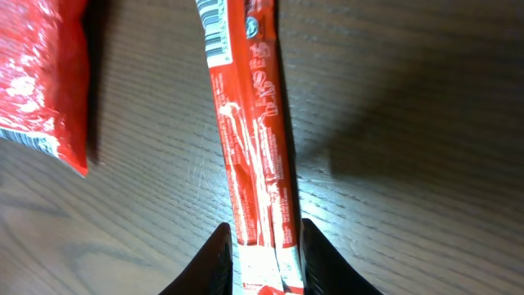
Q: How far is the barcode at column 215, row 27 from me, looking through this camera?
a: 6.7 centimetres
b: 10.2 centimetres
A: b: 10.2 centimetres
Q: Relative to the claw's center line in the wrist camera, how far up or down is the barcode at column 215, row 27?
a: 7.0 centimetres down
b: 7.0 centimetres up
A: b: 7.0 centimetres up
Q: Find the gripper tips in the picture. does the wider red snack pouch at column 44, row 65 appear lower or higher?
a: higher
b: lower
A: a: higher
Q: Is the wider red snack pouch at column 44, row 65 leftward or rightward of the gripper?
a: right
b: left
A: b: left
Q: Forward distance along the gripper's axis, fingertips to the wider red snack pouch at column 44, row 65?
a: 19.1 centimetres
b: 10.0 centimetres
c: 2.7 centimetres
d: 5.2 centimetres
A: d: 5.2 centimetres
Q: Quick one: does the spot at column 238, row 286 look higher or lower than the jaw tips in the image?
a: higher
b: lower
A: b: lower
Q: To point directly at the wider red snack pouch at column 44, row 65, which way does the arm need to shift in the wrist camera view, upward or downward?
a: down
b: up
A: b: up
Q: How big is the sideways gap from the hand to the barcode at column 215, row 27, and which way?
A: 1.7 centimetres to the left
